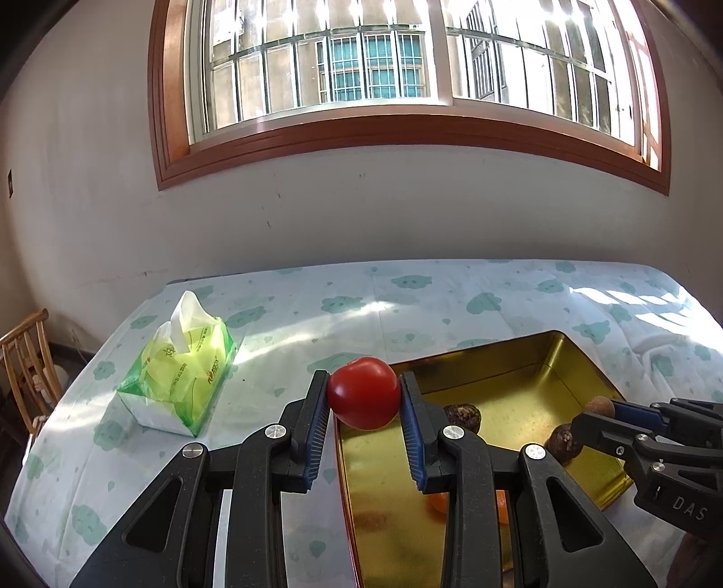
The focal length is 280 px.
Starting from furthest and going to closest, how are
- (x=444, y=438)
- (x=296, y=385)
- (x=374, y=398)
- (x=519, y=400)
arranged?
(x=296, y=385) → (x=519, y=400) → (x=374, y=398) → (x=444, y=438)

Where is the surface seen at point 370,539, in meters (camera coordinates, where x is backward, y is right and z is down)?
(-0.141, 0.005, 0.159)

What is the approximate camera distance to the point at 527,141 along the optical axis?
1.475 ft

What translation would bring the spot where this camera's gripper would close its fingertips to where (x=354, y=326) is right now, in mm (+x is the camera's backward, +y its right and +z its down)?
(-226, -11, -10)

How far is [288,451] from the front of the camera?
75 mm

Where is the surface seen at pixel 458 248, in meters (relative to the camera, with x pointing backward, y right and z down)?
(-0.609, 0.222, -0.135)

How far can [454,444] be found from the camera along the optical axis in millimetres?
73

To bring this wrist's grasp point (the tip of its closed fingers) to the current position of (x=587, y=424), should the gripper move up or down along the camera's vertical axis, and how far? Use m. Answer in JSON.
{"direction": "down", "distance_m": 0.030}

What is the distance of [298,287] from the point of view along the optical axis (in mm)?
455

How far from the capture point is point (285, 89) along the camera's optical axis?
2.027 feet

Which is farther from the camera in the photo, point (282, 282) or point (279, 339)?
point (282, 282)

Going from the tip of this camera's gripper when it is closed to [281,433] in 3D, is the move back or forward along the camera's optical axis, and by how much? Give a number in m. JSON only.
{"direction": "back", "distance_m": 0.053}

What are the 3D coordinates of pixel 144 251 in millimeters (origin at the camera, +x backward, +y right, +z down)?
(-677, -701, -177)

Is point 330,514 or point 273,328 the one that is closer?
point 330,514

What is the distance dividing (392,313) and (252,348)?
0.623ft

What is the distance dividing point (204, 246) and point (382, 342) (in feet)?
1.976

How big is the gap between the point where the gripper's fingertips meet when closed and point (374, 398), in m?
0.029

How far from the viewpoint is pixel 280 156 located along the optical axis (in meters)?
0.526

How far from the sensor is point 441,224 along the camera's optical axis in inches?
23.03

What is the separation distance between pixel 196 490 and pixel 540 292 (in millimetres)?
487

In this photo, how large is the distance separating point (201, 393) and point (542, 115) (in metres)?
0.899

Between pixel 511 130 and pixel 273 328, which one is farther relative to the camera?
pixel 511 130

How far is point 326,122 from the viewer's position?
1.582 ft

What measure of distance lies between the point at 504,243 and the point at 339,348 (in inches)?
19.46

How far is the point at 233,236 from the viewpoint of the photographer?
63.9 centimetres

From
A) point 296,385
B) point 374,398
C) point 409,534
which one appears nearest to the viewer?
point 374,398

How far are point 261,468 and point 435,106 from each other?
718mm
